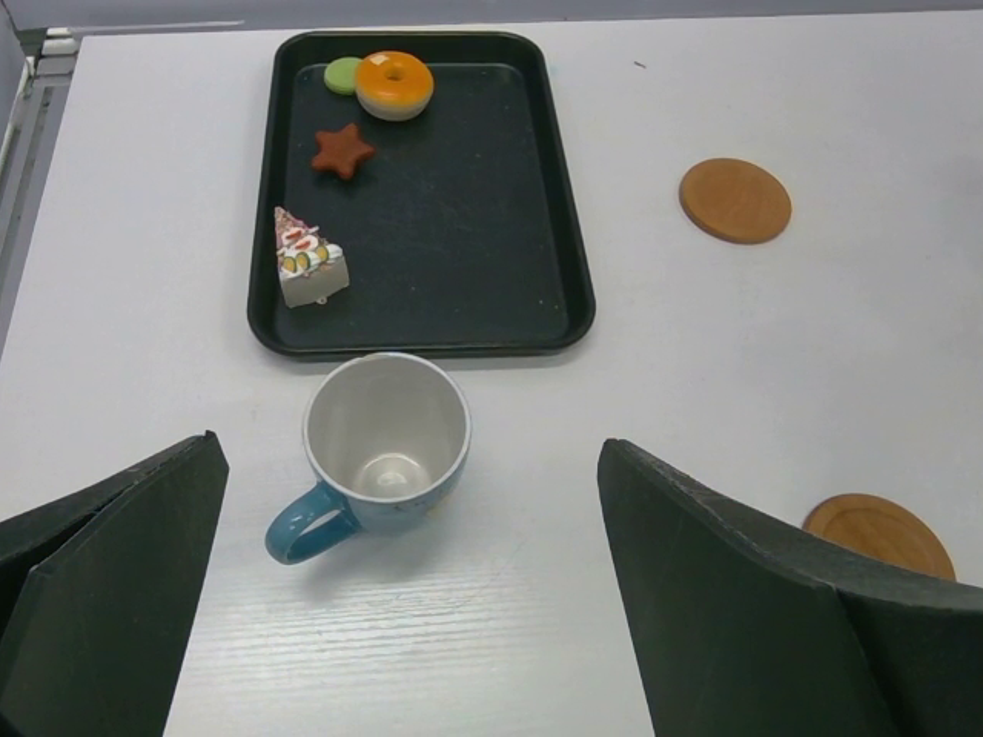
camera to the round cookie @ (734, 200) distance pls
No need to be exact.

approximately 54 cm

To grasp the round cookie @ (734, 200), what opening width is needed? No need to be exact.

approximately 9 cm

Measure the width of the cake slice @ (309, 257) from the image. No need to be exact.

approximately 4 cm

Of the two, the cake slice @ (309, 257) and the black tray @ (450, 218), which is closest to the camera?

the cake slice

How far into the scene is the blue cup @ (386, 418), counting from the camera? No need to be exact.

approximately 38 cm

